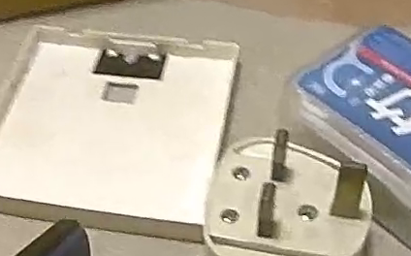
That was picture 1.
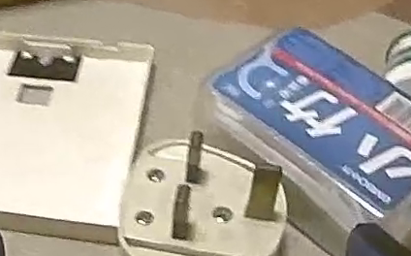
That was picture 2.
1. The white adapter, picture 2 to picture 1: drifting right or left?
right
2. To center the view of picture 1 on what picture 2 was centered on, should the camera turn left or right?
right
